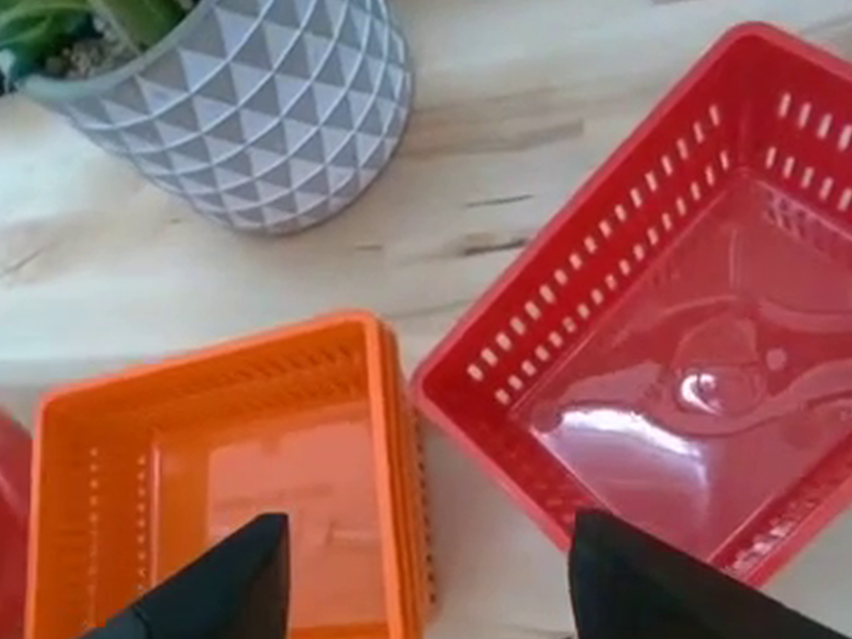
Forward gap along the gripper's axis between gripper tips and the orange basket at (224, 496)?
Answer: ~217mm.
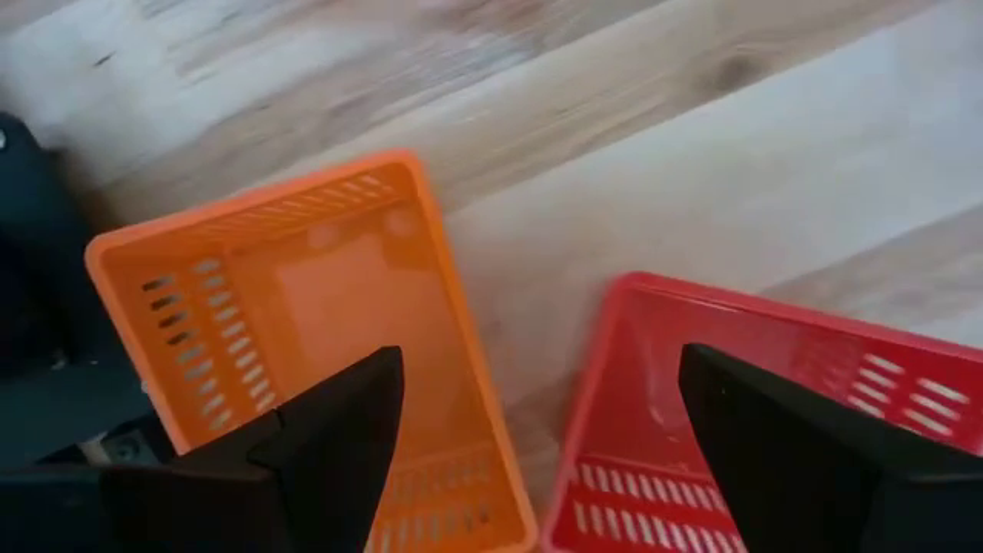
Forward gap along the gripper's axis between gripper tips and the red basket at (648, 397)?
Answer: ~114mm.
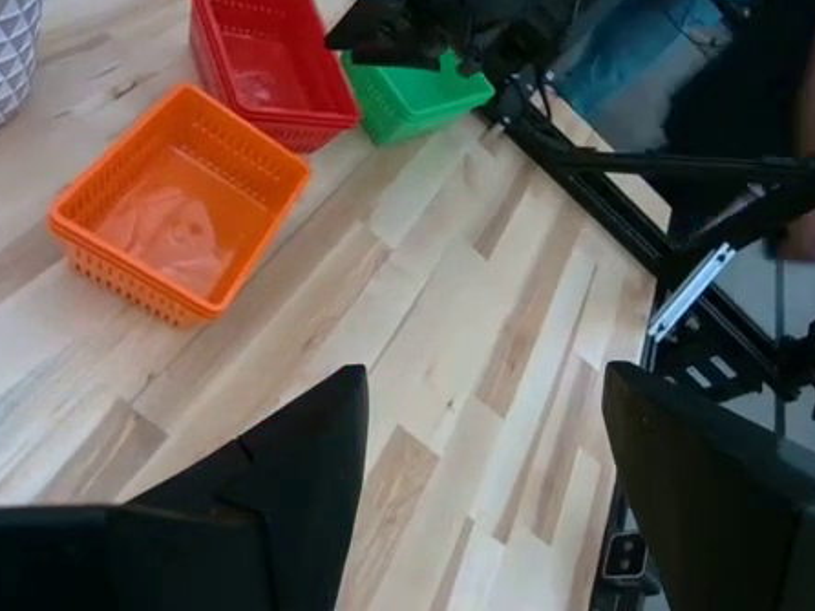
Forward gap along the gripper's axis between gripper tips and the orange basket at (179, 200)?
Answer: ~357mm.
